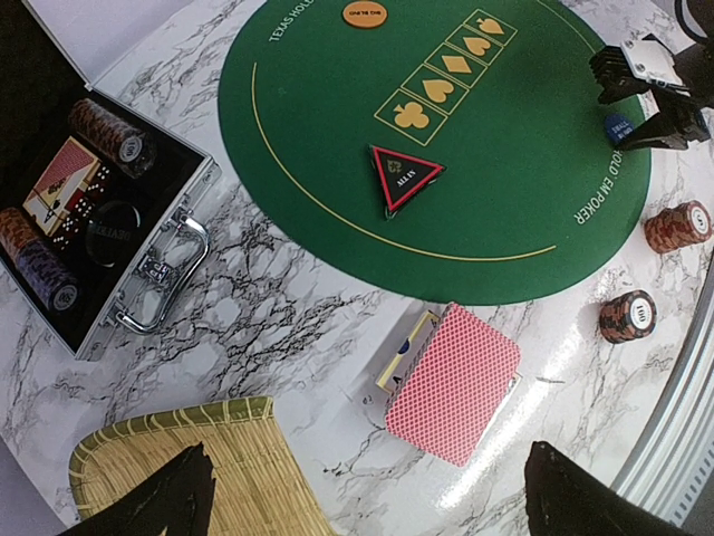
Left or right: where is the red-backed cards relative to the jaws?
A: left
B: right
B

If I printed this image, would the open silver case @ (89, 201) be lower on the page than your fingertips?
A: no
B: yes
A

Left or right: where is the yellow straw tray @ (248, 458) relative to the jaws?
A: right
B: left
B

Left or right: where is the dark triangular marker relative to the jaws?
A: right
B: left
A

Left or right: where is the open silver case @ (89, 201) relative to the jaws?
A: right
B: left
B

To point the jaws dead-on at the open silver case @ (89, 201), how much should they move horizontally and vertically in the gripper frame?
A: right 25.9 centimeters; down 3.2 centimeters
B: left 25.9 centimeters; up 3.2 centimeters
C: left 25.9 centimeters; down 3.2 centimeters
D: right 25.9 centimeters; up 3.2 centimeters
B

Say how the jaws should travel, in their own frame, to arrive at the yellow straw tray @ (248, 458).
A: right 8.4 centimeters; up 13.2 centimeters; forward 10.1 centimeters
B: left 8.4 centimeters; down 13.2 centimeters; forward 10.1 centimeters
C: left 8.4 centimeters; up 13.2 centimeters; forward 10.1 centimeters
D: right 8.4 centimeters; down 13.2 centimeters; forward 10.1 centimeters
B

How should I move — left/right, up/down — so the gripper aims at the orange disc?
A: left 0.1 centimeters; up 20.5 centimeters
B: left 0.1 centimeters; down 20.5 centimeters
A

